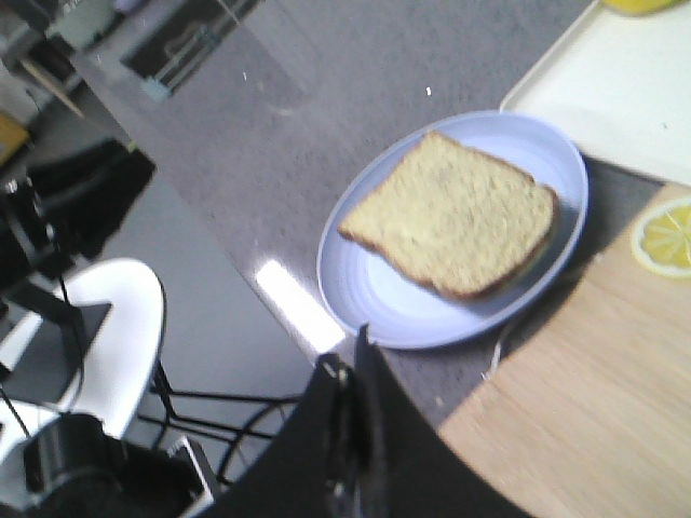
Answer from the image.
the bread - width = 0.103 m
